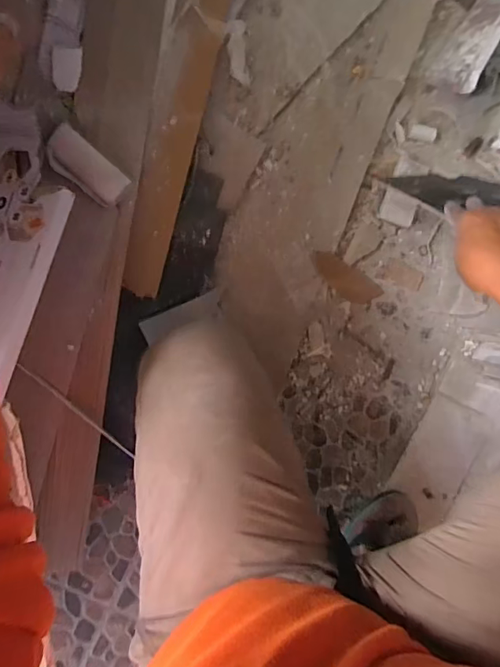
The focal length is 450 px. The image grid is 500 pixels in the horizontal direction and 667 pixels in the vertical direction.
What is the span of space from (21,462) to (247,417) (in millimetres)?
242

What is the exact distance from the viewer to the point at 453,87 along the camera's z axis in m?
0.713

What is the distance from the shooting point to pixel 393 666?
0.289m

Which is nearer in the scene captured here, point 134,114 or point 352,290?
point 134,114

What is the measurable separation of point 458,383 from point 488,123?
44.5 centimetres

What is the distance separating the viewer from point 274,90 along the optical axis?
690 mm

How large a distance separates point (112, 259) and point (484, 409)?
683mm

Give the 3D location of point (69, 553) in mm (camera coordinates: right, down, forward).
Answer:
(-289, 353, 722)

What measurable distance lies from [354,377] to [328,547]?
0.357 meters

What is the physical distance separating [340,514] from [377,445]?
146 mm

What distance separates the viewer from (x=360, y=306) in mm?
798

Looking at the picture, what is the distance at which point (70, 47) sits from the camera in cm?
56.9

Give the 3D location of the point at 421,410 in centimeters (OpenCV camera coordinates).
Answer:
(30.8, 13.9, 81.1)

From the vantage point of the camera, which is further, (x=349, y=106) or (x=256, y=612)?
(x=349, y=106)

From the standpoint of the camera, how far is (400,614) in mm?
454

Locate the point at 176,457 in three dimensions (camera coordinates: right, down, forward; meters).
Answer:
(-0.079, 0.134, 0.489)

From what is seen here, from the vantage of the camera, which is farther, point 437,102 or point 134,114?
point 437,102

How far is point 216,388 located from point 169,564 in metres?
0.195

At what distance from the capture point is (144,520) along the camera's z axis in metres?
0.505

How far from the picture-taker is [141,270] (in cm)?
66.2

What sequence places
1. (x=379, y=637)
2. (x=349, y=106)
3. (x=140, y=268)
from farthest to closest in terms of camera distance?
1. (x=349, y=106)
2. (x=140, y=268)
3. (x=379, y=637)

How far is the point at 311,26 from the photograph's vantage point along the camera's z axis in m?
0.690

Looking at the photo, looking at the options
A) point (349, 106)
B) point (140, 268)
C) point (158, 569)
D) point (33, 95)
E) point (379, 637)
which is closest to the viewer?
point (379, 637)
